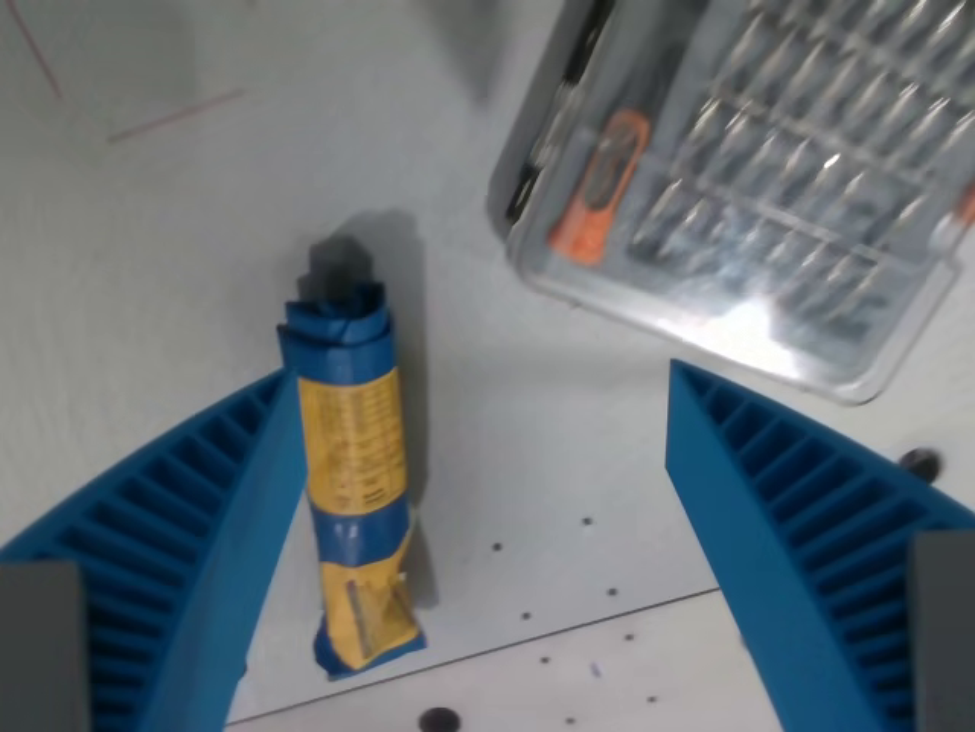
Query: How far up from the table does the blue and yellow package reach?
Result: 3.4 cm
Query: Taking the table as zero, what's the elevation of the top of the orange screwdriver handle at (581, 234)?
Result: 2.0 cm
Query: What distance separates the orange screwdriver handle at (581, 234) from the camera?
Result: 27.8 cm
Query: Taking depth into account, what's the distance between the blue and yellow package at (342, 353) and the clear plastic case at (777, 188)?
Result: 13.9 cm
